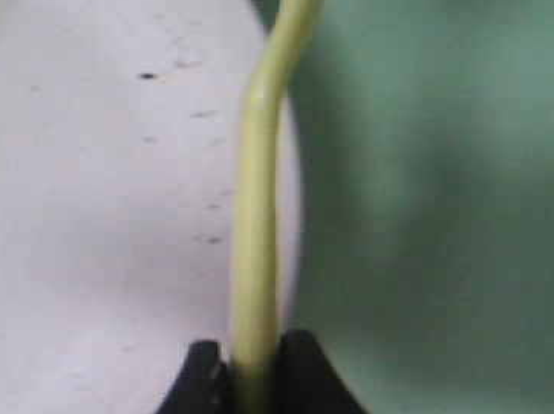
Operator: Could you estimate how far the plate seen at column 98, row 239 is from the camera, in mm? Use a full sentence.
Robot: In camera coordinates, the plate seen at column 98, row 239 has a depth of 189 mm.
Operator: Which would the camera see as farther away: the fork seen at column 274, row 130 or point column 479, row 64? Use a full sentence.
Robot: Looking at the fork seen at column 274, row 130 and point column 479, row 64, the one further back is point column 479, row 64.
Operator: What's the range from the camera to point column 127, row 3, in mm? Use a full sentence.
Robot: Point column 127, row 3 lies at roughly 185 mm from the camera.
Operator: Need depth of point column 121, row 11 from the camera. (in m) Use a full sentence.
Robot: From the lens, point column 121, row 11 is about 0.186 m away.
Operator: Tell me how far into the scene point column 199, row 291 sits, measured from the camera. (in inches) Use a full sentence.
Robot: From the lens, point column 199, row 291 is about 7.3 in away.
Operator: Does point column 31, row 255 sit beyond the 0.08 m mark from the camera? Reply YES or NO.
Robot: YES.
